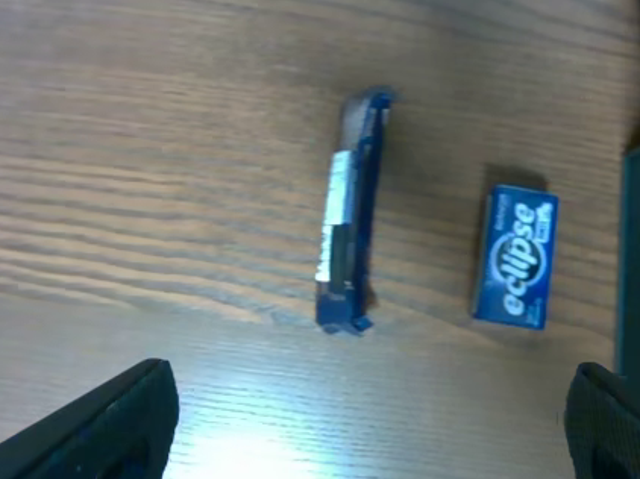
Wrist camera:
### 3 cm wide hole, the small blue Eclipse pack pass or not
no

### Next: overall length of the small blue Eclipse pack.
7.7 cm

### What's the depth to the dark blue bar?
27.1 cm

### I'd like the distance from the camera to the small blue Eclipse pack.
27.3 cm

